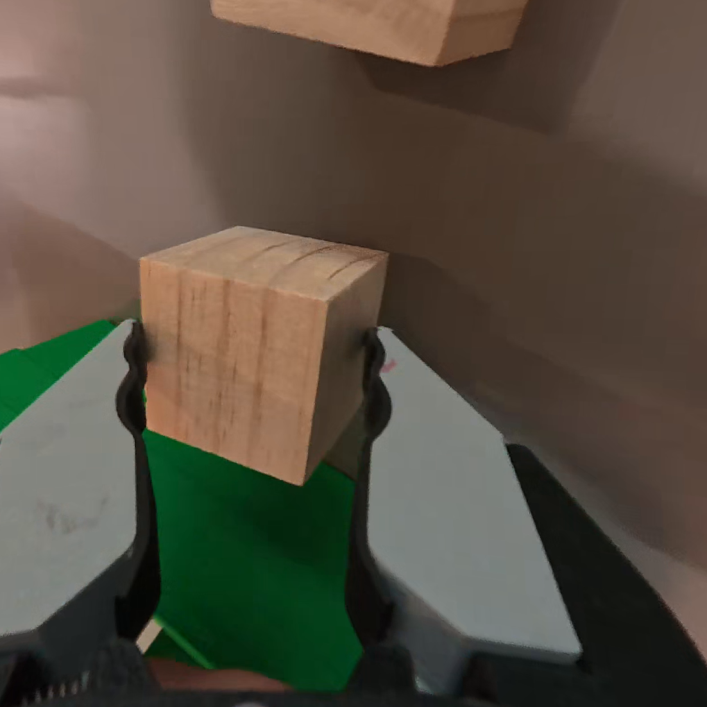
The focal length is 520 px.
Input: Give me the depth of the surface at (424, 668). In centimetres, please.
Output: Approximately 6.9 centimetres
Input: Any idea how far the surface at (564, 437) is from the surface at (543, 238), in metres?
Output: Approximately 0.064 metres
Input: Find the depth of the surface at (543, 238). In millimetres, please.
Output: Approximately 153 millimetres
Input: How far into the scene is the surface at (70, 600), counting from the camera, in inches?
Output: Approximately 2.3 inches
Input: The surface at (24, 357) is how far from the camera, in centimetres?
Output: Approximately 21.6 centimetres
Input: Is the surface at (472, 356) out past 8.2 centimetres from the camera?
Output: Yes
